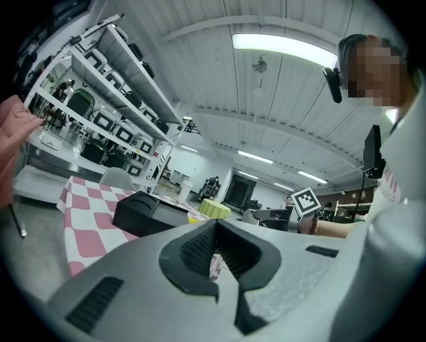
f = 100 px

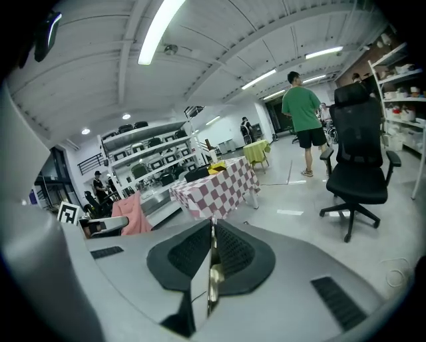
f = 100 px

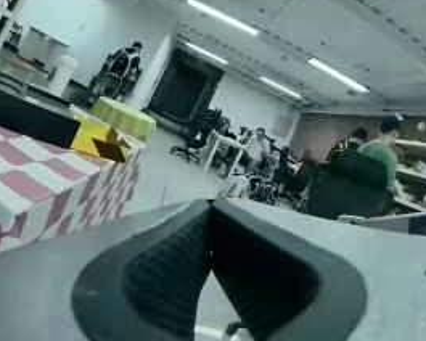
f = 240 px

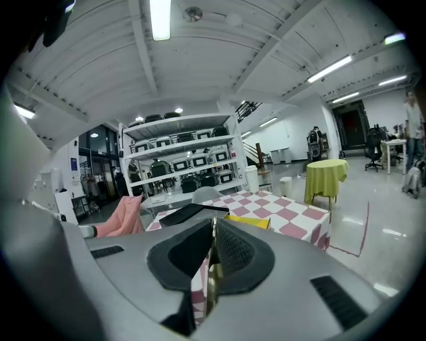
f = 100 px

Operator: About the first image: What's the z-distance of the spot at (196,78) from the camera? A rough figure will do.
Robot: About 6 feet
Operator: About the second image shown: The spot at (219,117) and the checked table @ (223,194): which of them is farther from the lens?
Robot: The spot at (219,117)
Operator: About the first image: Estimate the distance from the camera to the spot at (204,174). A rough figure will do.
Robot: About 17 feet
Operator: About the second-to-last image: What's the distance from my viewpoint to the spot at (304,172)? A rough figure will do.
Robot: About 18 feet
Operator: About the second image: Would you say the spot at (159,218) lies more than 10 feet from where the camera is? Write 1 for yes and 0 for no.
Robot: 0
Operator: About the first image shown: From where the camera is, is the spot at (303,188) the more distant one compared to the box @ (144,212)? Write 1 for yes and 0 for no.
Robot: 1
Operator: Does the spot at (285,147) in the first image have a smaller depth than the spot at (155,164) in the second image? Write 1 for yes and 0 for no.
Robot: 0
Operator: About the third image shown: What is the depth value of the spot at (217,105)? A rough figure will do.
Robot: About 17 feet
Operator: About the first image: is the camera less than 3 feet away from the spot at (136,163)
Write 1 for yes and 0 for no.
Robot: 0
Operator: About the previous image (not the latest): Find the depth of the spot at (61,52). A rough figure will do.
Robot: About 14 feet
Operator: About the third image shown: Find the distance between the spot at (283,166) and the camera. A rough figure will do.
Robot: About 18 feet
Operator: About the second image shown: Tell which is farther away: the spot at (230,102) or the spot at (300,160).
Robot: The spot at (230,102)
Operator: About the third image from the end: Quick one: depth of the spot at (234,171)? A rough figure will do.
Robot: About 3 feet
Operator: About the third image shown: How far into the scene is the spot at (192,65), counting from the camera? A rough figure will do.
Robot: About 17 feet
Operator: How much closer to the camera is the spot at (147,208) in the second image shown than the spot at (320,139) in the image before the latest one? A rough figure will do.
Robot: 11 feet
